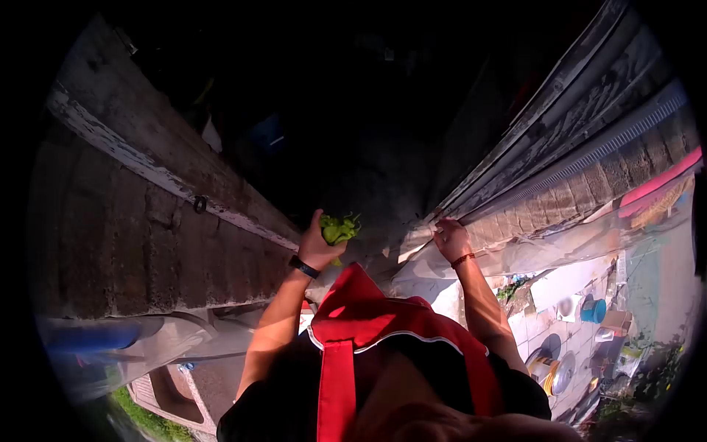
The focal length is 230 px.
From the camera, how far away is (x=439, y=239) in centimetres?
52.6

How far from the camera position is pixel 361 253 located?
1.317 meters

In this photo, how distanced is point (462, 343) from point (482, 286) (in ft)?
0.747

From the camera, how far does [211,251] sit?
309mm

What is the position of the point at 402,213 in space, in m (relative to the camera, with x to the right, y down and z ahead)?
(0.226, -0.069, 1.389)

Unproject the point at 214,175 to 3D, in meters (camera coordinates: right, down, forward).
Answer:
(-0.228, -0.073, 0.278)

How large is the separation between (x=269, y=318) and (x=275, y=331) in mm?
31

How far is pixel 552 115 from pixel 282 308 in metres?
0.711

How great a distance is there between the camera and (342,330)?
0.275 m

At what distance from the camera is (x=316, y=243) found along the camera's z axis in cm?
42.4

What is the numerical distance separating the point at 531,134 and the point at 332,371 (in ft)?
2.137

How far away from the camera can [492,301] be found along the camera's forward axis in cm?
39.8

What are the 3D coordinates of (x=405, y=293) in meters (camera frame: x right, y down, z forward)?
(0.241, 0.435, 1.347)

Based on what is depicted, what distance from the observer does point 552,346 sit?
3.990 ft

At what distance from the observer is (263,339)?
12.78 inches

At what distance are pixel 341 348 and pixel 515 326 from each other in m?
1.759

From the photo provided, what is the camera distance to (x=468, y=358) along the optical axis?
0.211 metres

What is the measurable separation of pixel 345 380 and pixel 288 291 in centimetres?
23.8
